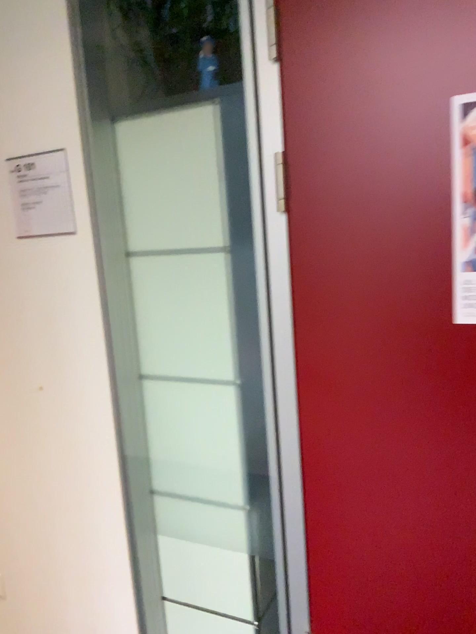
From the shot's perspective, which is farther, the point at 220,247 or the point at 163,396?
the point at 163,396

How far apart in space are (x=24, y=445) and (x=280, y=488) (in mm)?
846

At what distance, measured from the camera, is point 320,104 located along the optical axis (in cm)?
107

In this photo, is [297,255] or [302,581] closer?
[297,255]

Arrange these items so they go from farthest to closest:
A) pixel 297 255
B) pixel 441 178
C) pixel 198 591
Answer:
pixel 198 591, pixel 297 255, pixel 441 178

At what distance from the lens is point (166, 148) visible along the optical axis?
4.48 ft

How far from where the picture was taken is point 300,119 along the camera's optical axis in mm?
1089

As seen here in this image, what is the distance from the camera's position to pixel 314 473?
1.21 m

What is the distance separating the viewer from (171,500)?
156cm

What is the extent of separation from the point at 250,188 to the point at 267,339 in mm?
346

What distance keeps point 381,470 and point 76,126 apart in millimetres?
1093

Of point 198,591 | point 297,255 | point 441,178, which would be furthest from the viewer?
point 198,591

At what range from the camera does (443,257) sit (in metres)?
1.02

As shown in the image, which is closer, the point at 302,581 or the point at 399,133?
the point at 399,133

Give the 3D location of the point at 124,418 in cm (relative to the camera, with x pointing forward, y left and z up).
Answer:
(147, 31, -30)

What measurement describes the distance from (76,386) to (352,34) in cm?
111

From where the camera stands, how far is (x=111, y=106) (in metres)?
1.41

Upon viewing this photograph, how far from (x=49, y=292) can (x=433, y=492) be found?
1.09 metres

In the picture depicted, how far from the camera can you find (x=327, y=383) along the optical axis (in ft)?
3.82

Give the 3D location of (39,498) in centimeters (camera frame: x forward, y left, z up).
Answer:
(164, 61, -58)

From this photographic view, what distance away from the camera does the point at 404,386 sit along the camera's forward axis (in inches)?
43.0

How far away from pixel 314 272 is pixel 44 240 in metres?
0.77

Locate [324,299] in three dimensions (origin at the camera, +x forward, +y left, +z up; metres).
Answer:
(1.13, -0.19, 0.02)
